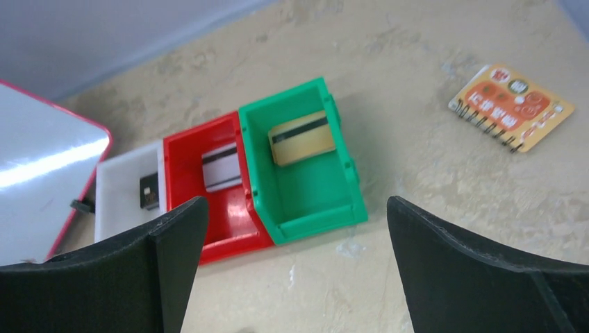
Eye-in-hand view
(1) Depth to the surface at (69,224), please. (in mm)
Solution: 503 mm
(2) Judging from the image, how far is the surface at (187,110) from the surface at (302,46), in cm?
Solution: 22.9 cm
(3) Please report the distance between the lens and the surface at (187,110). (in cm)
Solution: 53.4 cm
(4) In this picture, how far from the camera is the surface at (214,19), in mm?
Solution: 580 mm
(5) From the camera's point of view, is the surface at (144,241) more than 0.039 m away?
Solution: yes
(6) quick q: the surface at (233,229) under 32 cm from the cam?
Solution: no
